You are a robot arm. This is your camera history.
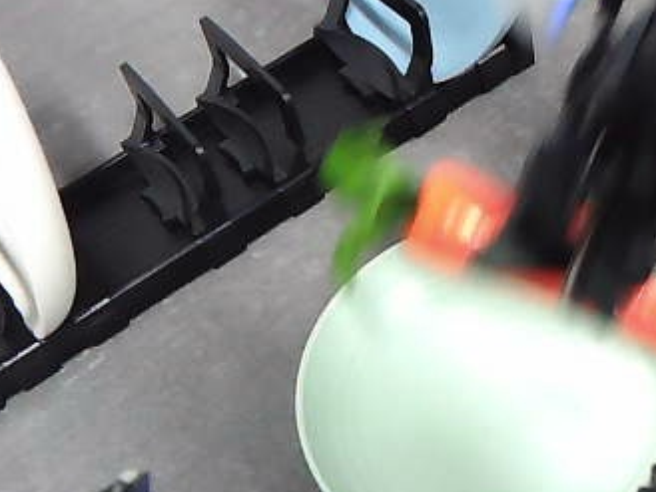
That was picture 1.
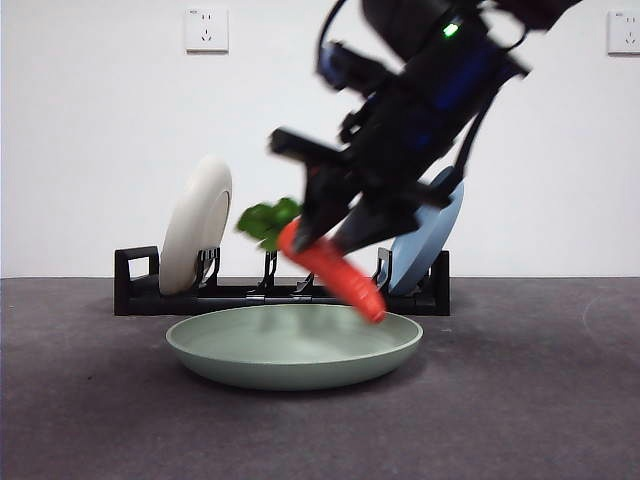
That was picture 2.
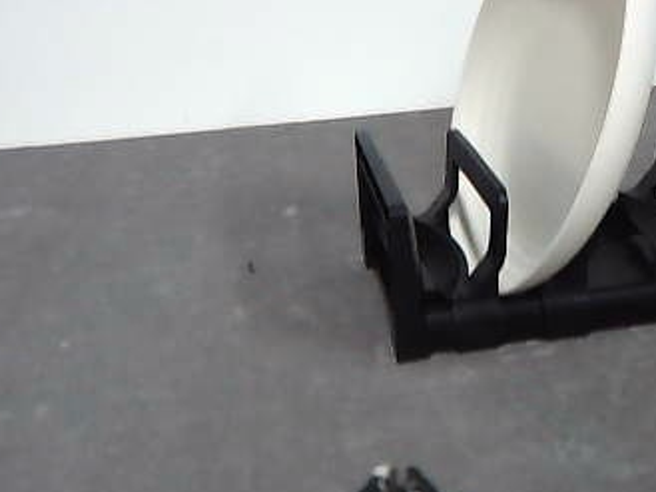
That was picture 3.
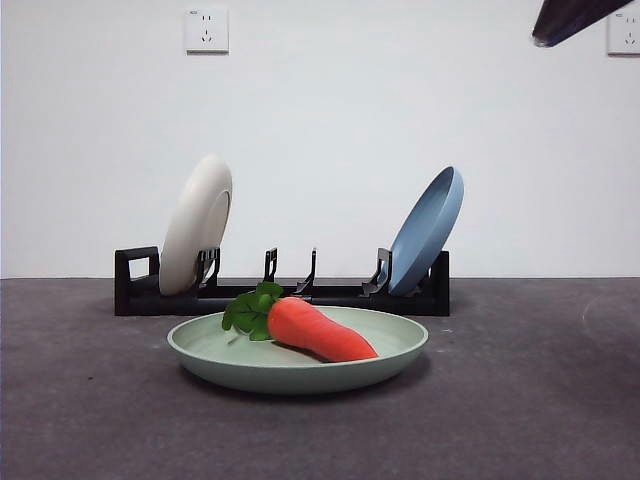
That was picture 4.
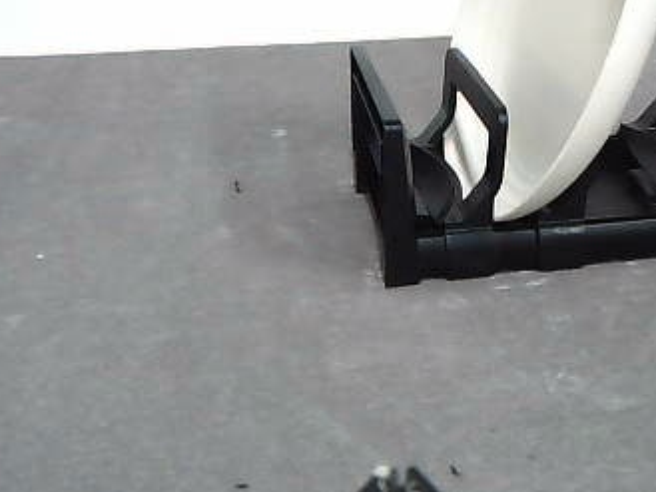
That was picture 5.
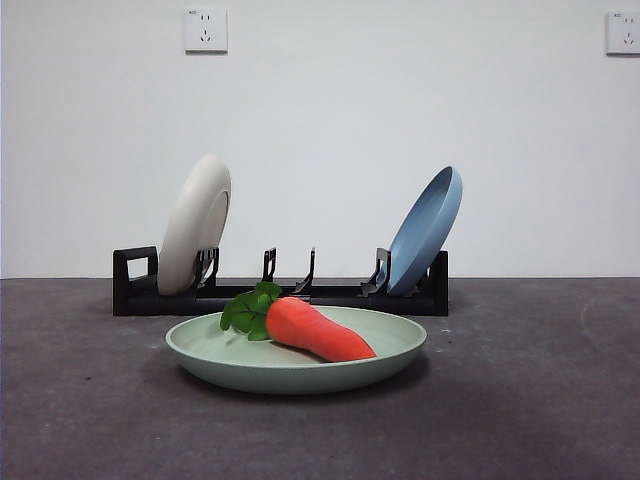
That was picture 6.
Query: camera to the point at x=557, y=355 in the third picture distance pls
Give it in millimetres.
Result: 420 millimetres
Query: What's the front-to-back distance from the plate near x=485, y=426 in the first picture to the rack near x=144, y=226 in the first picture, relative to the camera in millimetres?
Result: 141 millimetres
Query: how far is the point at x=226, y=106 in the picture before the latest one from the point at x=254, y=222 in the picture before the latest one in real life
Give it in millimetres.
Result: 176 millimetres
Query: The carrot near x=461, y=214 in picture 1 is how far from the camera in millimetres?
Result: 285 millimetres
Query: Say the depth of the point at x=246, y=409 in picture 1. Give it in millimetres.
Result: 482 millimetres
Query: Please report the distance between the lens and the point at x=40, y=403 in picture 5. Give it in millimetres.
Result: 349 millimetres
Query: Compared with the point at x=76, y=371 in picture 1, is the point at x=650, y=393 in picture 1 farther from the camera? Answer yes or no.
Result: No
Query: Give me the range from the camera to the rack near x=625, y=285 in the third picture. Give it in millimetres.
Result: 439 millimetres
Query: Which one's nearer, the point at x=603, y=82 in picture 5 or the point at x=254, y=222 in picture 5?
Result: The point at x=603, y=82 in picture 5
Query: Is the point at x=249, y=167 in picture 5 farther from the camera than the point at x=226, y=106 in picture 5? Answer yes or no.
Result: No
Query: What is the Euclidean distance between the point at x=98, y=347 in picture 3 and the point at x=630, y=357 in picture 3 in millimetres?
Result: 261 millimetres
